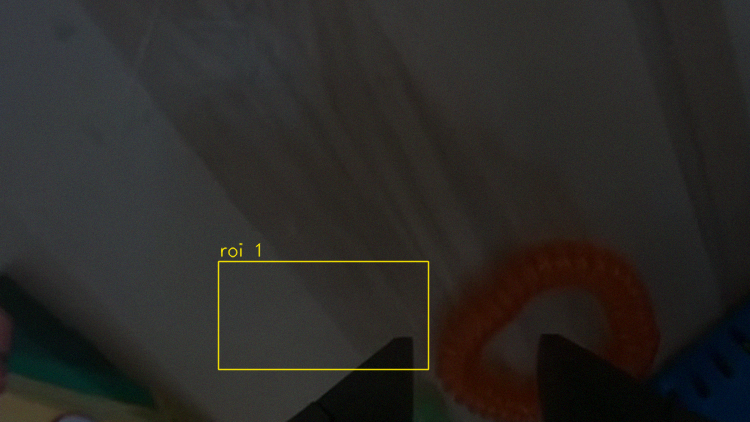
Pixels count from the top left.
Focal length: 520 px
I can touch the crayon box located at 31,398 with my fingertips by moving eleven centimetres left, two centimetres down and one centimetre forward.
